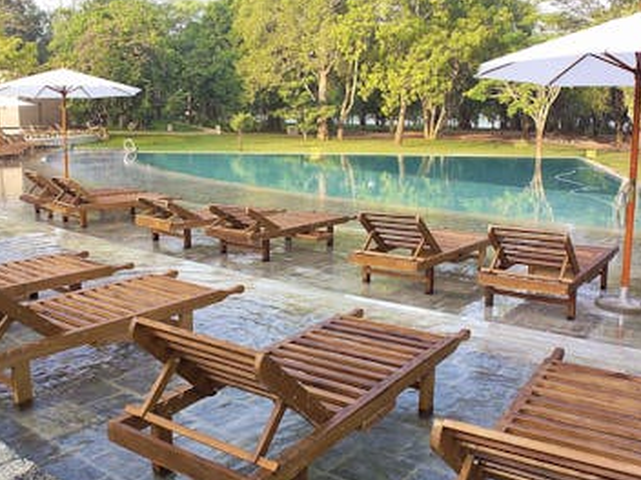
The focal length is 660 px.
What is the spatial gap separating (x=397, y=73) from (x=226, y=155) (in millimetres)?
10374

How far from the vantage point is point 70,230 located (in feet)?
31.9

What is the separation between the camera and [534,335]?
18.0 feet

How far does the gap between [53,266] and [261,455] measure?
12.0ft

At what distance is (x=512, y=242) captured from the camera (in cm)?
642

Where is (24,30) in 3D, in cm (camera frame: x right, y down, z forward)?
(-2256, -1606, 4814)

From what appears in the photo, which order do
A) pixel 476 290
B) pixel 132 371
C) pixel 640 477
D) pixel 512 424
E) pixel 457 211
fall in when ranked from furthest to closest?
pixel 457 211 → pixel 476 290 → pixel 132 371 → pixel 512 424 → pixel 640 477

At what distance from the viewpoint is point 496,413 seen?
161 inches

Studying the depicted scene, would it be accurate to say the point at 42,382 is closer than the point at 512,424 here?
No

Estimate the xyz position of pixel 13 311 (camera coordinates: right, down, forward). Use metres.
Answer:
(-1.88, 0.44, 3.91)

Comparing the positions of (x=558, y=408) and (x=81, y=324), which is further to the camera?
(x=81, y=324)

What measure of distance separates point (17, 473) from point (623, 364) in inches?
161

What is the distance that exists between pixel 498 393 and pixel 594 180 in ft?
59.9

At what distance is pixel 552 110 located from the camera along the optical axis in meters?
44.1

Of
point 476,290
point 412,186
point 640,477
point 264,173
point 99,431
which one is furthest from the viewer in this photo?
point 264,173

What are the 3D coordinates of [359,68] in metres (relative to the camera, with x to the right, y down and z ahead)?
(2.11, -9.52, 36.43)

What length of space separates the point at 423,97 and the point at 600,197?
19.9m

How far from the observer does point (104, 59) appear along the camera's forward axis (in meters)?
34.9

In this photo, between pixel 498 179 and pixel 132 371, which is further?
pixel 498 179

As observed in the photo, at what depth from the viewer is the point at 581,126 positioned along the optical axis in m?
51.2

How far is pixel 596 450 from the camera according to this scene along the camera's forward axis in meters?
2.84

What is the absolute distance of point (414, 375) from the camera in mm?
3646

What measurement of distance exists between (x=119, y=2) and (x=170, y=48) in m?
5.64
